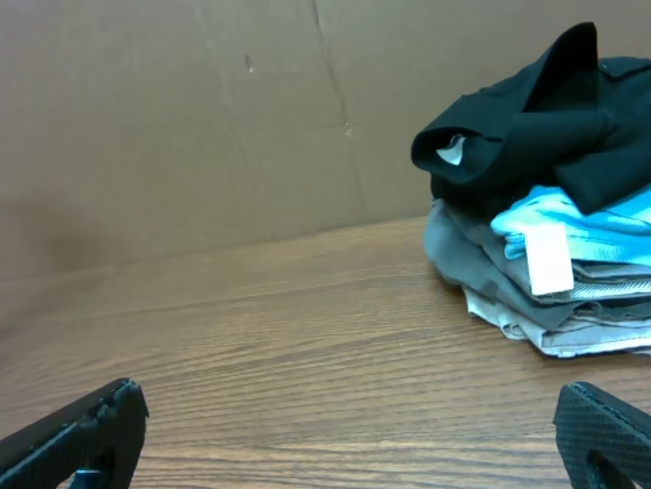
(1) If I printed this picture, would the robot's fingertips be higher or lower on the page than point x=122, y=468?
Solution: higher
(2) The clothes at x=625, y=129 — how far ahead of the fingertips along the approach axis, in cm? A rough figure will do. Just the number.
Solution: 25
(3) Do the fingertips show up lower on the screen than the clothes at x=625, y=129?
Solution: yes
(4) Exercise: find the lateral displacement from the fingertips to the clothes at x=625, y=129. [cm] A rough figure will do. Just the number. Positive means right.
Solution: +19
